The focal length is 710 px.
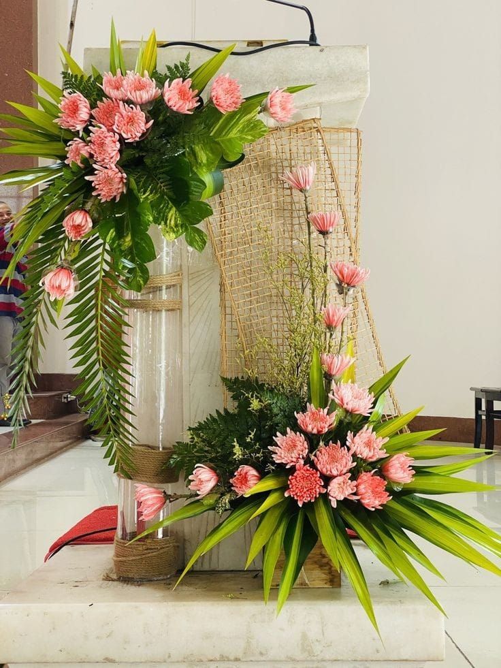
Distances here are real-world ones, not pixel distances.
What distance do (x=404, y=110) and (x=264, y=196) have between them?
5.38 metres

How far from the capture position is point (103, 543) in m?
1.59

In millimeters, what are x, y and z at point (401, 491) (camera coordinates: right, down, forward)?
(251, 263, 1185)

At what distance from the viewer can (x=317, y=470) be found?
111 centimetres

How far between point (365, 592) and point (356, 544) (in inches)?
29.2

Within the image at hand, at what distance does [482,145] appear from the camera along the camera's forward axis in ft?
20.2

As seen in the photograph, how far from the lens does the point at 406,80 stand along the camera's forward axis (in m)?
6.29

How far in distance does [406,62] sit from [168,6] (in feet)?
7.32

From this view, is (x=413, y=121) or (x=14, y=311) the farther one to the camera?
(x=413, y=121)

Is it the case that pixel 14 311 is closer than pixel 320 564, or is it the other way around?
pixel 320 564

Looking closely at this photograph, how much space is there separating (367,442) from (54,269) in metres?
0.54

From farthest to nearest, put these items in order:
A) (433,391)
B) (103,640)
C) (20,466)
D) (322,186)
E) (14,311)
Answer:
(433,391) → (14,311) → (20,466) → (322,186) → (103,640)

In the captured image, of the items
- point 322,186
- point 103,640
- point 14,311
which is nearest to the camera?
point 103,640

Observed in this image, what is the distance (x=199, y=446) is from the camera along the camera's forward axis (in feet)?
3.97

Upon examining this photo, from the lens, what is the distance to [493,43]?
6.11 m

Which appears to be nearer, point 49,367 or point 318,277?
point 318,277

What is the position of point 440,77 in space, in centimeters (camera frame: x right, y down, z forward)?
(167, -224, 624)

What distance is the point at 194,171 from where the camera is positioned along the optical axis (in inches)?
44.8

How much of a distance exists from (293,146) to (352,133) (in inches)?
5.9

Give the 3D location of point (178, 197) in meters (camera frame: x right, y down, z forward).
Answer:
(-0.11, -0.21, 1.09)

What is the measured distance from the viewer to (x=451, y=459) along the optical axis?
188 inches

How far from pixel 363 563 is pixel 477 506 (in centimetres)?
184

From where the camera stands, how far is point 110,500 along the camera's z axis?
329 centimetres
